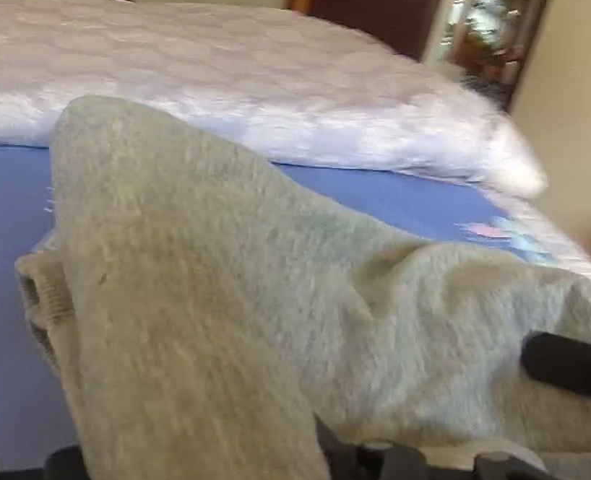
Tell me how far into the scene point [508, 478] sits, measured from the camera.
0.082m
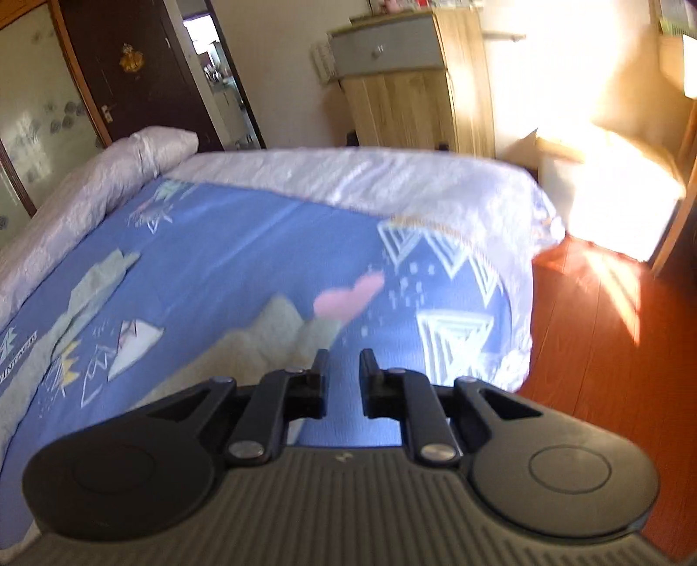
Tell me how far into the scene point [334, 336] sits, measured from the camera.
0.195m
